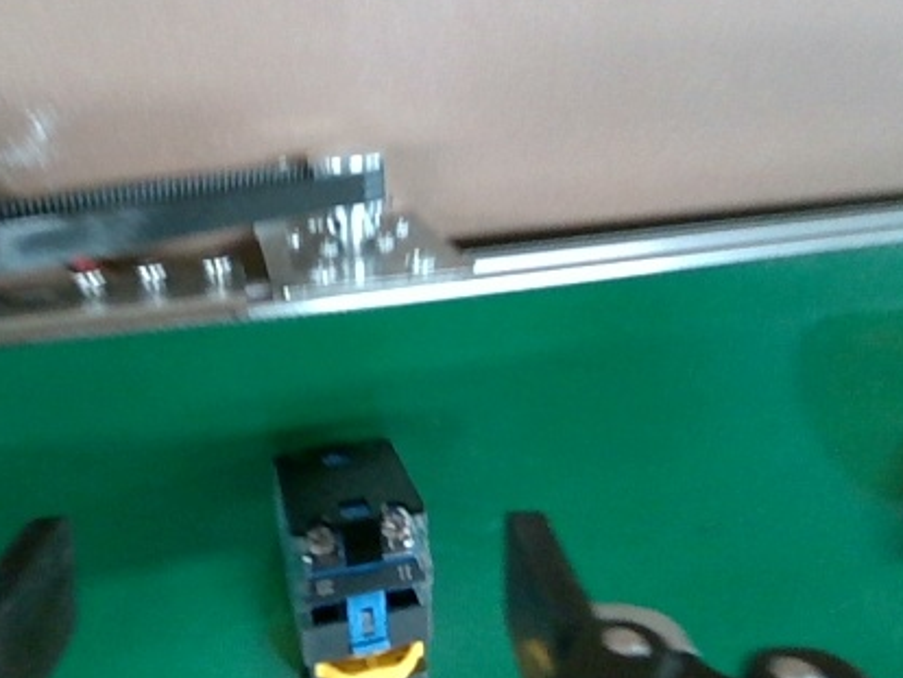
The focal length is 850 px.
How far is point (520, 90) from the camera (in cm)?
26.6
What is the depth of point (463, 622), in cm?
22.6
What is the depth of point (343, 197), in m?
0.22
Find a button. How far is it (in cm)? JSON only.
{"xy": [352, 563], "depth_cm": 17.8}
